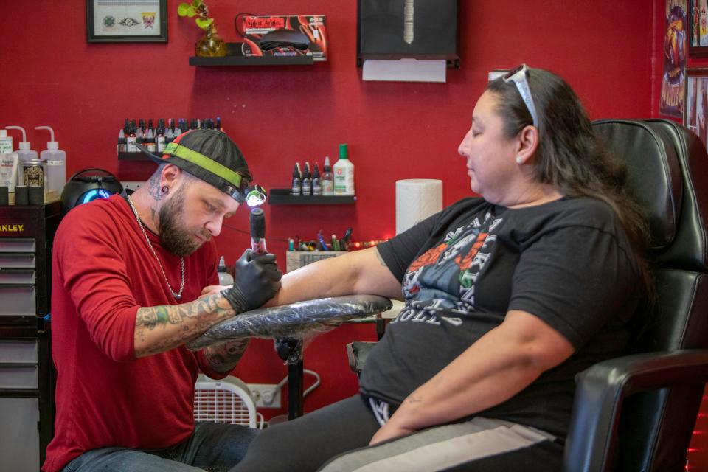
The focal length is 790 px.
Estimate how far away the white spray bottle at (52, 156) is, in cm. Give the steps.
Endpoints: (47, 125), (59, 195)
Actual size ≈ 30.0 cm
Apparent size = √((59 − 47)² + (195 − 125)²) = 71 px
Depth = focal length × actual size ÷ apparent size = 790 × 30.0 ÷ 71 = 333.8 cm
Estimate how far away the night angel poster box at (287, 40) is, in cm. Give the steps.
Endpoints: (241, 37), (327, 39)
Actual size ≈ 34.9 cm
Apparent size = √((327 − 241)² + (39 − 37)²) = 86 px
Depth = focal length × actual size ÷ apparent size = 790 × 34.9 ÷ 86 = 320.6 cm
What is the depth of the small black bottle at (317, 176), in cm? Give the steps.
Endpoints: (314, 163), (317, 195)
Actual size ≈ 13.6 cm
Apparent size = √((317 − 314)² + (195 − 163)²) = 32 px
Depth = focal length × actual size ÷ apparent size = 790 × 13.6 ÷ 32 = 335.8 cm
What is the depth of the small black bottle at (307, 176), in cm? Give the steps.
Endpoints: (306, 161), (306, 195)
Actual size ≈ 14.3 cm
Apparent size = 195 − 161 = 34 px
Depth = focal length × actual size ÷ apparent size = 790 × 14.3 ÷ 34 = 332.3 cm
